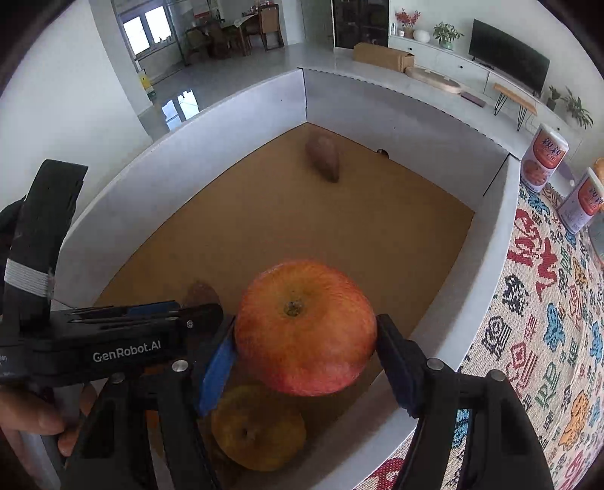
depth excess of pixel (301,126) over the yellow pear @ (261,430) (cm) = 21.4
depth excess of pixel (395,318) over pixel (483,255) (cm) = 8.0
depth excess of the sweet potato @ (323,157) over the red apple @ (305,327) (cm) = 16.7
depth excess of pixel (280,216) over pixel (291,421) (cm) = 12.3
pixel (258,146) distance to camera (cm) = 30.3
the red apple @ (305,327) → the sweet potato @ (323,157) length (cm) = 22.1
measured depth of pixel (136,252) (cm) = 24.3
